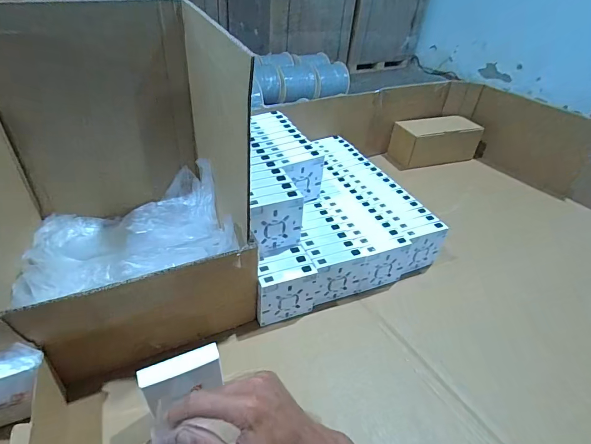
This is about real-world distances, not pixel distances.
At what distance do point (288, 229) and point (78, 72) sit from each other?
382mm

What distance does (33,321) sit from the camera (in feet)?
1.185

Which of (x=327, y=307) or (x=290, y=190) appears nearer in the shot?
(x=290, y=190)

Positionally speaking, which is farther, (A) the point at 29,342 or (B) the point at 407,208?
(B) the point at 407,208

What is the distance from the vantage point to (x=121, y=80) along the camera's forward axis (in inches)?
21.07

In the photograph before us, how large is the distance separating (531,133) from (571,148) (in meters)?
0.132

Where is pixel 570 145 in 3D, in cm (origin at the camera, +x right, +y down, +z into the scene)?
(68.1, -18.9, 91.8)

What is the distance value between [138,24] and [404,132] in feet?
2.100

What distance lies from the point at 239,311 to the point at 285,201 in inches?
6.68

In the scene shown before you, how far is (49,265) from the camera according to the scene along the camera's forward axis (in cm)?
46.8

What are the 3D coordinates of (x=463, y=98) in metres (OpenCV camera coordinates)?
(0.451, -0.334, 0.983)

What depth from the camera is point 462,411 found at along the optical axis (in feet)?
1.501

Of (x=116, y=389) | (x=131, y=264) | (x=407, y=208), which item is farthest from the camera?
(x=407, y=208)

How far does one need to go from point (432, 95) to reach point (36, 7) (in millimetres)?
876

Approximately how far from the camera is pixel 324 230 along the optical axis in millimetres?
587

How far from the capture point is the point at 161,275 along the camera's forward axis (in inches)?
15.85

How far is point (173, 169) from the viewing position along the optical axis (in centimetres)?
65.5

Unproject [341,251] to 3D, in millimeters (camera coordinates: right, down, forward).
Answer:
(70, 45, 550)

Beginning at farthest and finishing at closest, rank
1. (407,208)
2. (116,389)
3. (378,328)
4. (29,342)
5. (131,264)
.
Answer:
1. (407,208)
2. (378,328)
3. (131,264)
4. (116,389)
5. (29,342)

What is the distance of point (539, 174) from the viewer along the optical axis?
3.454 ft

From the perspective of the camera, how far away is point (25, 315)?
1.149 feet

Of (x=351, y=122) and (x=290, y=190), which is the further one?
(x=351, y=122)

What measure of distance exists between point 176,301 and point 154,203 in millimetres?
279
